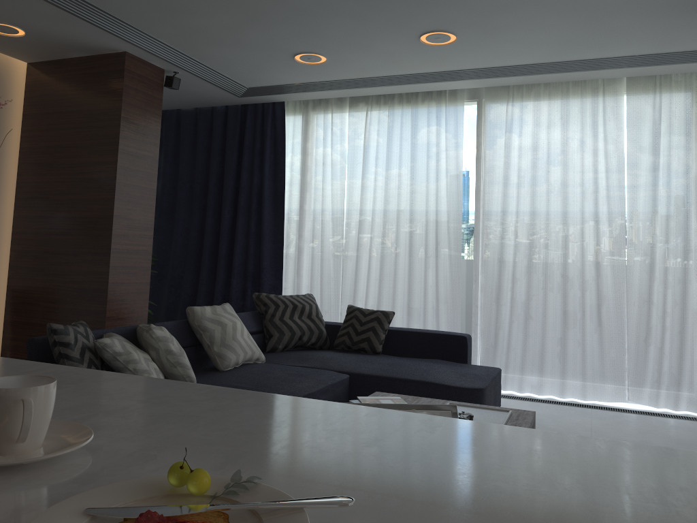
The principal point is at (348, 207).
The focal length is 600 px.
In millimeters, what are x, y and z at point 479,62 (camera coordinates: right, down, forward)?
(993, -1097, 4555)

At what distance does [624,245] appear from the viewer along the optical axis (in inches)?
184

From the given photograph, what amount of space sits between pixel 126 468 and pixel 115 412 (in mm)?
269

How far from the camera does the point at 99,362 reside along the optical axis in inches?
112

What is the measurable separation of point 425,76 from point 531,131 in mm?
1003

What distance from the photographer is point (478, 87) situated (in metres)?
5.18

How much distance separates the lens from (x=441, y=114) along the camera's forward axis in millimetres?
5364

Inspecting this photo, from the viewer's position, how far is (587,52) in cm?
425

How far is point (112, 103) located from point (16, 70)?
1.13 metres

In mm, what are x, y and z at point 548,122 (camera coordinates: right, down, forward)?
(1659, -702, 4977)

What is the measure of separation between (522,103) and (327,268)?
2.29m

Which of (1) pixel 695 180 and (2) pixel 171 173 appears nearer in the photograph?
(1) pixel 695 180

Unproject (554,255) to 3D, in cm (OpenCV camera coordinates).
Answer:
(168, 38, 491)

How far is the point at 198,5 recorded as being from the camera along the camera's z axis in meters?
3.72

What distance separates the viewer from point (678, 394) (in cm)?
443

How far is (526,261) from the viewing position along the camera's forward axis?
4.94 m

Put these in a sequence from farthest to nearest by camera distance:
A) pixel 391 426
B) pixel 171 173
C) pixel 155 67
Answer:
1. pixel 171 173
2. pixel 155 67
3. pixel 391 426

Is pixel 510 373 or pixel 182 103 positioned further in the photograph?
pixel 182 103

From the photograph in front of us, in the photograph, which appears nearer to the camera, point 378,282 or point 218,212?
point 378,282

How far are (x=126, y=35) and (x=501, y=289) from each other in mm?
3481

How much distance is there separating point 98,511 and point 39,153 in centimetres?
491

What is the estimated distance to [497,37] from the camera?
4.04 metres

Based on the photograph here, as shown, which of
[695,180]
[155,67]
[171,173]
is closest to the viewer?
[695,180]
